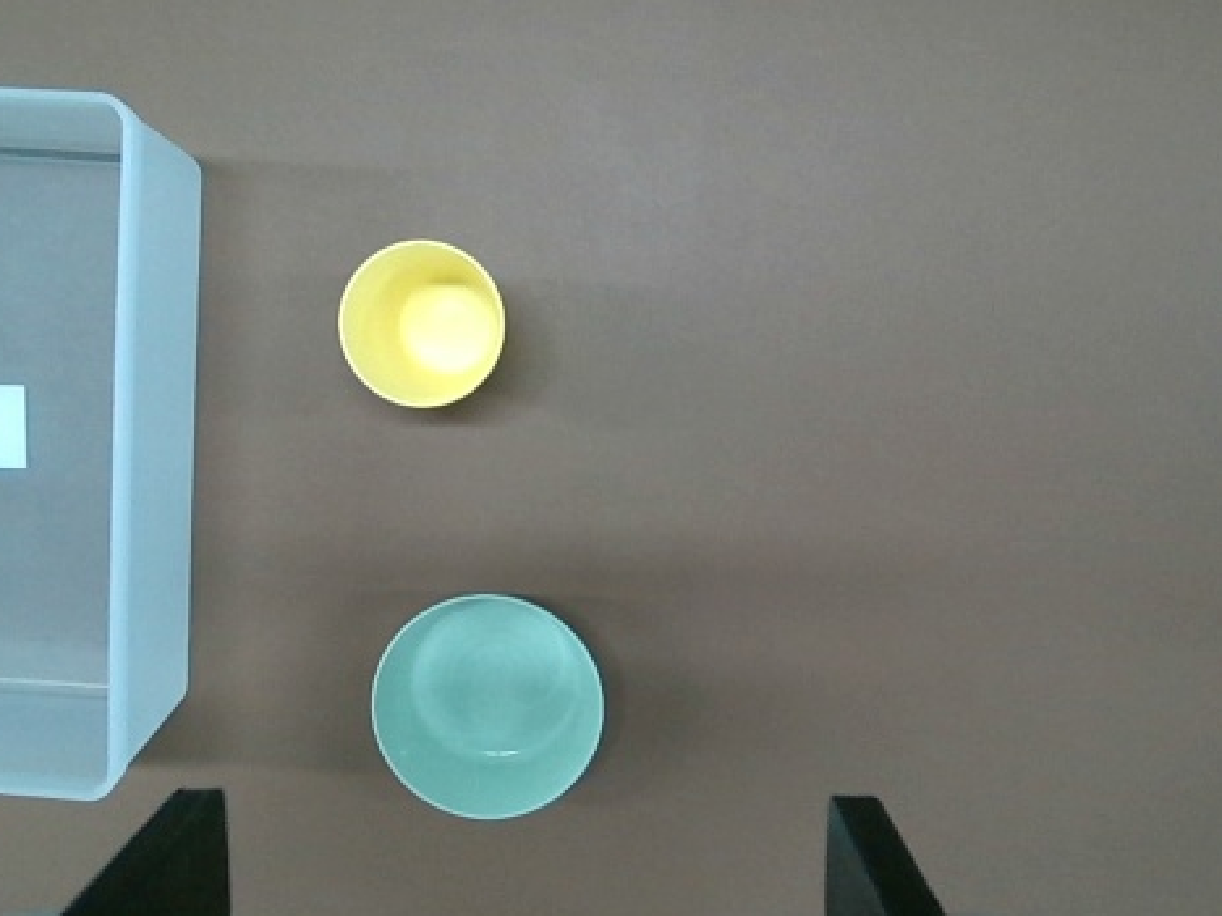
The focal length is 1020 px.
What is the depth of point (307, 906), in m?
0.582
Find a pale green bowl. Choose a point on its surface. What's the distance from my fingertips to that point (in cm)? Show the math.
Where the fingertips would meet: at (533, 811), depth ≈ 16.4 cm
Pale green bowl: at (488, 684), depth ≈ 57.1 cm
Forward = object depth − fingertip depth = 57.1 − 16.4 = 40.7 cm
Right of the fingertips ≈ -5.1 cm
Down from the fingertips ≈ 8.2 cm
Straight-line distance = √(forward² + right² + down²) = √(40.7² + (-5.1)² + 8.2²) = 41.8 cm
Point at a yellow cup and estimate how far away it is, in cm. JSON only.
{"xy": [422, 323], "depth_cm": 54.8}
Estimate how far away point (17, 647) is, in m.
0.569
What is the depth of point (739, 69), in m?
0.536
